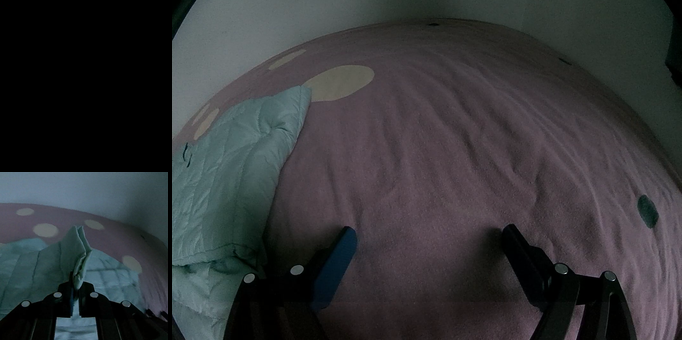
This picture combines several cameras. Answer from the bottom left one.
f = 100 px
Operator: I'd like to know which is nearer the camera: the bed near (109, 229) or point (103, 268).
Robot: point (103, 268)
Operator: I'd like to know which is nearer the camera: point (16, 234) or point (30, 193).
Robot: point (16, 234)
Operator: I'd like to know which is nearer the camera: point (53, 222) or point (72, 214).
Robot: point (53, 222)
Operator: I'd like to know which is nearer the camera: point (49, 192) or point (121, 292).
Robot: point (121, 292)
